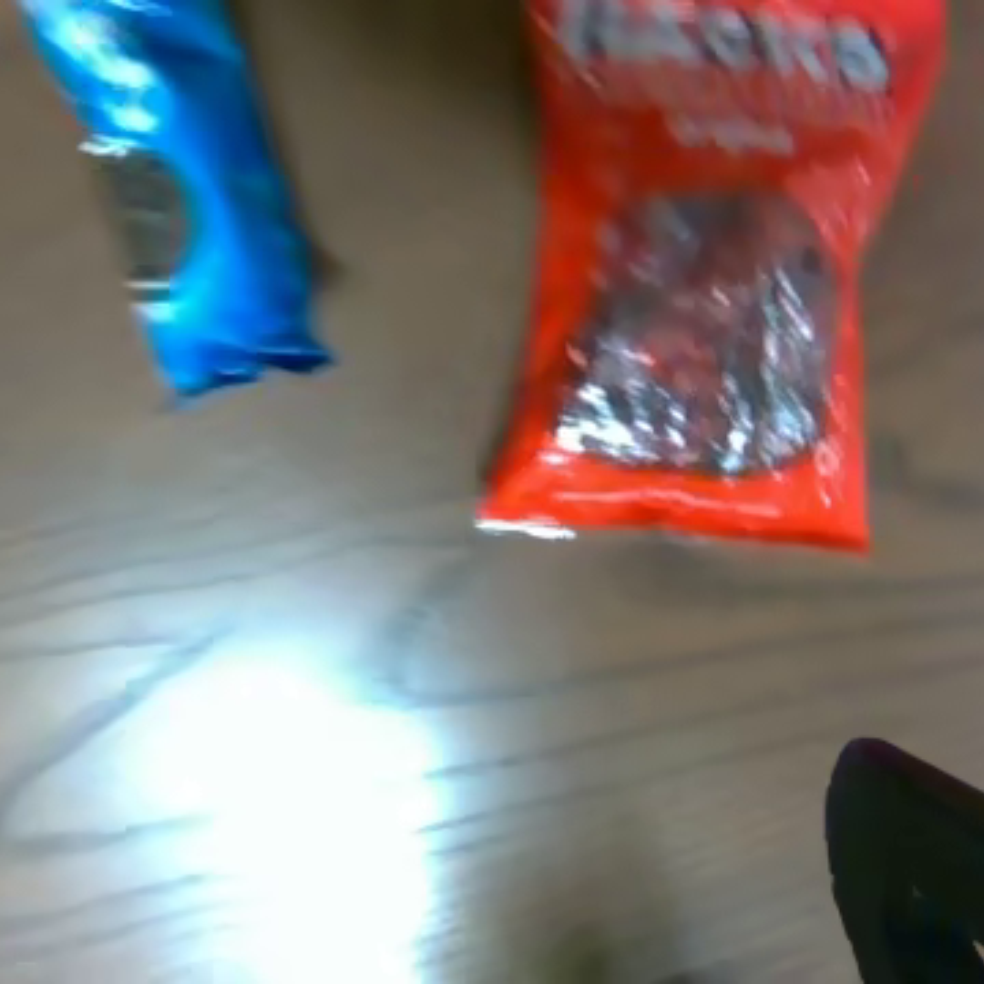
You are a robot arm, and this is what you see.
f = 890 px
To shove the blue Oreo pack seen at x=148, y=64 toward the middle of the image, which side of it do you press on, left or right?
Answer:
left
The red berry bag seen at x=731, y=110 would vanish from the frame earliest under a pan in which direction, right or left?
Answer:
left
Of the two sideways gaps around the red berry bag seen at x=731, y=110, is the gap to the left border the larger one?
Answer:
yes
